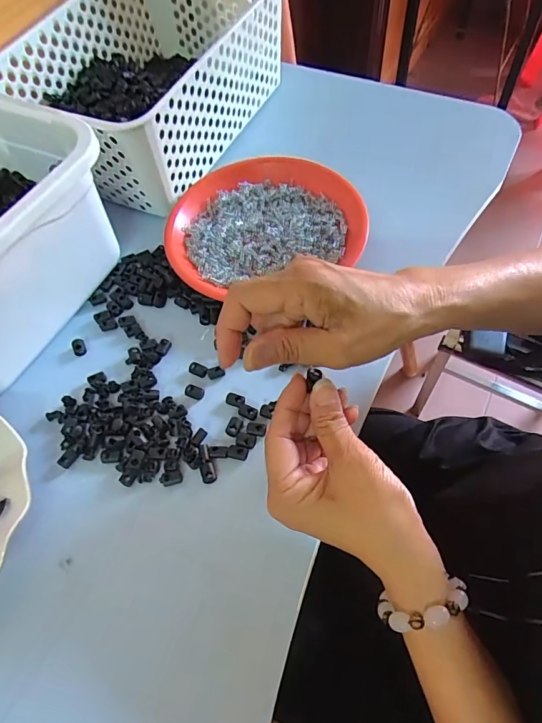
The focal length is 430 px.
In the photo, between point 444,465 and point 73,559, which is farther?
point 444,465

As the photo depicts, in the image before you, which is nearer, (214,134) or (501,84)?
(214,134)

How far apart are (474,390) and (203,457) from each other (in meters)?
0.84

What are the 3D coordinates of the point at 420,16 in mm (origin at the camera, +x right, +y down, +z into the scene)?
(541, -1229, 1635)

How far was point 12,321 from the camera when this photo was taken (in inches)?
14.35

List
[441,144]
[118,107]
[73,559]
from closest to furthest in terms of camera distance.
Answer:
[73,559] < [118,107] < [441,144]

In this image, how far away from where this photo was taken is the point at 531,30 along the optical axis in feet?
4.57

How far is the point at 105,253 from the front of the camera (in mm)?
435

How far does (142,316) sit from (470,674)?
37.3 centimetres

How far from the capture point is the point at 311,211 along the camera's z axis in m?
0.46

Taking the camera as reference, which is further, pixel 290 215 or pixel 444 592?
pixel 290 215

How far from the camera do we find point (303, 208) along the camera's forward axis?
46.1 cm

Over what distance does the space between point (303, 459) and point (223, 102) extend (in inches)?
15.83

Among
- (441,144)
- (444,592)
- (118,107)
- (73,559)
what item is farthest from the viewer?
(441,144)

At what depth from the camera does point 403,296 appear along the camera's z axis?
262mm

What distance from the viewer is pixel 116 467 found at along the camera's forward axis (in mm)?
337

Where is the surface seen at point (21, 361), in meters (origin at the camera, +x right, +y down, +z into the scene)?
(-0.216, 0.002, 0.384)

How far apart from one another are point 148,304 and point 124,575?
24.4 centimetres

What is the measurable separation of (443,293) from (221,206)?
0.28 metres

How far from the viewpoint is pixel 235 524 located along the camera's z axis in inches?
12.15

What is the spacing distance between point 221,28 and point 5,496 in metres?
0.58

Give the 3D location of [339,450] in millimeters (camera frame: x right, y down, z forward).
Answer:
(41, 53, 250)

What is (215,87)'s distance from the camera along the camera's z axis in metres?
0.47
